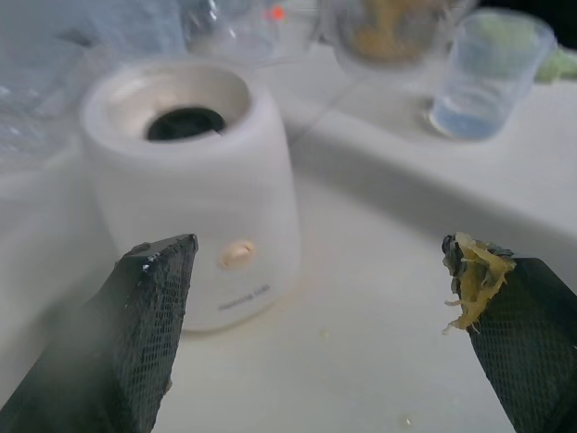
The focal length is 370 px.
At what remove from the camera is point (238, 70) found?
0.232 meters

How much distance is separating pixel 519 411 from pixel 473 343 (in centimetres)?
1.9

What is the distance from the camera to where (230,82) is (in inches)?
9.26

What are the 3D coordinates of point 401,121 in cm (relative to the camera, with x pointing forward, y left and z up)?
(45.1, -14.0, 11.8)

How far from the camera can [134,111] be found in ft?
0.690

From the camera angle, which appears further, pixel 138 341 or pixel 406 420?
pixel 406 420

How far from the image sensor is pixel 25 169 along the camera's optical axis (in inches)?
14.93

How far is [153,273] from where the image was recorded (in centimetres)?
7.1

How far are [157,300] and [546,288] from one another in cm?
7.6

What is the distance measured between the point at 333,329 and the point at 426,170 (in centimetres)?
21.4

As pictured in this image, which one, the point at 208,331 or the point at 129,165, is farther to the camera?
the point at 208,331

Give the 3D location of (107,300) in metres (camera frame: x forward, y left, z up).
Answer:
(0.063, 0.032, -0.015)

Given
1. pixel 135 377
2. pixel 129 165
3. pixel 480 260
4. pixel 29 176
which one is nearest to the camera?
pixel 135 377

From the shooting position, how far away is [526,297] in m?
0.071

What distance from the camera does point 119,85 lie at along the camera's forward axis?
0.689 ft

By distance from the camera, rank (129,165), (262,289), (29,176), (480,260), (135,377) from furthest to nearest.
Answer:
(29,176) → (262,289) → (129,165) → (480,260) → (135,377)

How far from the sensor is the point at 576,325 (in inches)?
2.41

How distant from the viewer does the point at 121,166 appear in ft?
0.614

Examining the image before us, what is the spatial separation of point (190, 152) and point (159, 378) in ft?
0.422

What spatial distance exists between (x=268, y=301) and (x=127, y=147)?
14.8cm

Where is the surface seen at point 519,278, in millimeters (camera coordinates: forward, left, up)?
(73, -47, -13)

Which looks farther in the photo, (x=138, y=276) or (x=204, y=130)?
(x=204, y=130)

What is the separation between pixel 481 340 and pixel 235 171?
0.460 feet
